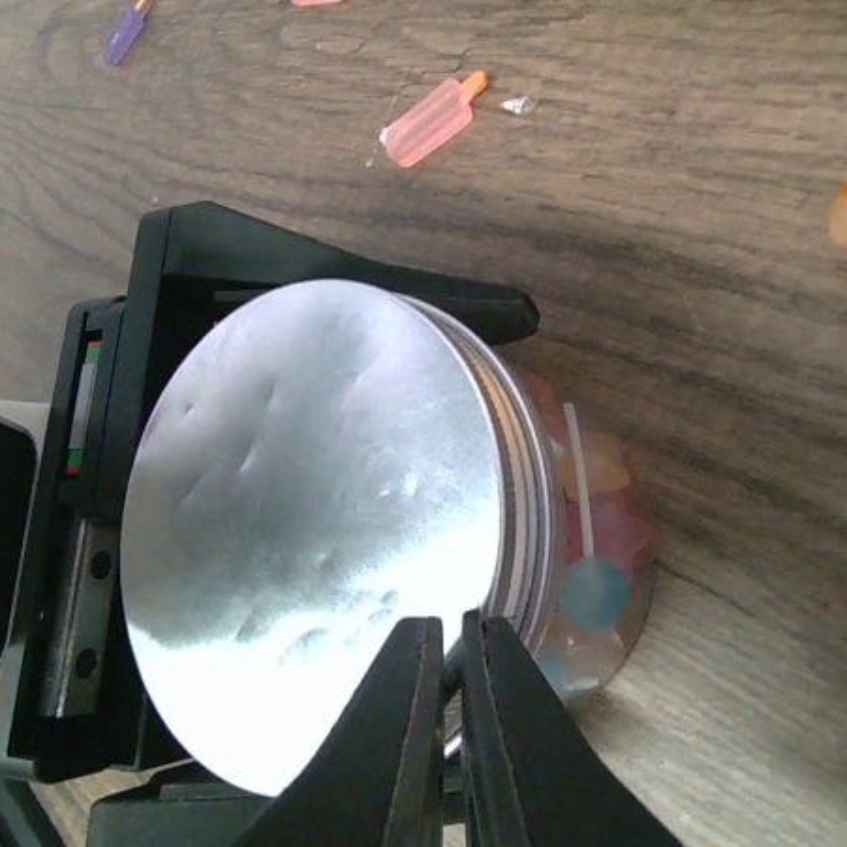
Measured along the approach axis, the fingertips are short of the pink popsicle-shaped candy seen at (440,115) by 6.0 inches.
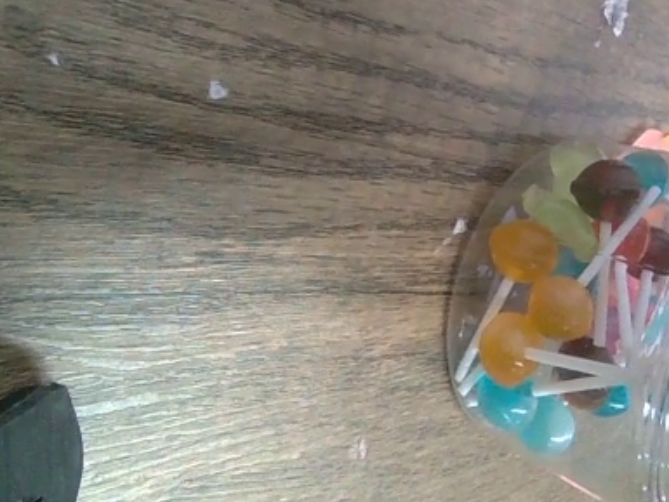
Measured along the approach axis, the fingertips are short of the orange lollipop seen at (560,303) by 1.5 inches.
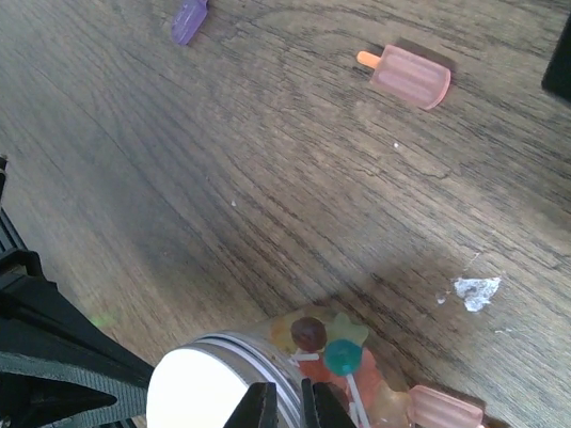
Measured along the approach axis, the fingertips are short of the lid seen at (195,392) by 1.3 inches.
